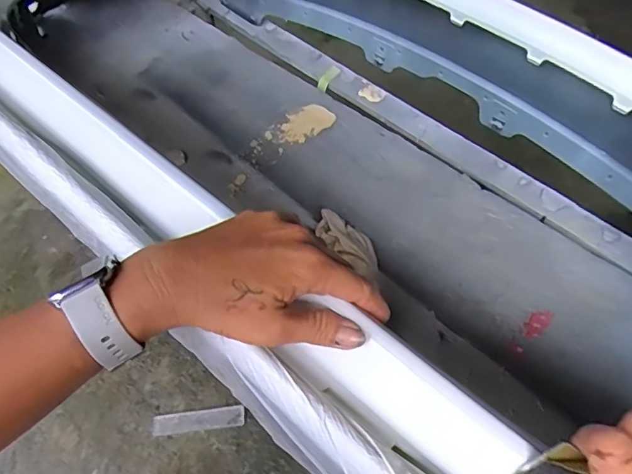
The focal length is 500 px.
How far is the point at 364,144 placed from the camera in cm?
75.3

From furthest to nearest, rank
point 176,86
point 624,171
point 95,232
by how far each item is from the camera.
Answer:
1. point 176,86
2. point 624,171
3. point 95,232

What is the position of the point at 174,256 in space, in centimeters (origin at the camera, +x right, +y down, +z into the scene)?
(-8.4, 1.2, 29.9)

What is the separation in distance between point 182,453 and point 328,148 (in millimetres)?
993

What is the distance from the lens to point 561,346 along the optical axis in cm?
57.7

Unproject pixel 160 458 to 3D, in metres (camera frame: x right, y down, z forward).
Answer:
(-0.411, 0.587, 1.333)

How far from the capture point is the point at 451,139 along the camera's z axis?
2.558ft

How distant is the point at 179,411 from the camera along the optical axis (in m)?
1.390

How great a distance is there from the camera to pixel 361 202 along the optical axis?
0.687m

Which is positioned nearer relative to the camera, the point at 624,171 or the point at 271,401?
the point at 271,401

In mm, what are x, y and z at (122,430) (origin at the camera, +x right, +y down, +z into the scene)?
(-525, 524, 1365)

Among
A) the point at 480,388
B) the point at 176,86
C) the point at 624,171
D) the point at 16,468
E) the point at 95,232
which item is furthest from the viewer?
the point at 16,468

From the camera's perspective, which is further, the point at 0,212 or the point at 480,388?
the point at 0,212

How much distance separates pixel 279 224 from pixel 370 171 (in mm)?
410

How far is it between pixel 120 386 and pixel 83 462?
8.27 inches

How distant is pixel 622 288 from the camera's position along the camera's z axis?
61.7 cm

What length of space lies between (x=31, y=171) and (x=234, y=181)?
12.64 inches

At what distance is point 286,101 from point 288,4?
0.185 m

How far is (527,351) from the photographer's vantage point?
0.577 m

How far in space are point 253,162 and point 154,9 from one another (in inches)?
18.15

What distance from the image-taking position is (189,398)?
1.399m

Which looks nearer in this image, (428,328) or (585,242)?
(428,328)

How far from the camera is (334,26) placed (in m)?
0.871
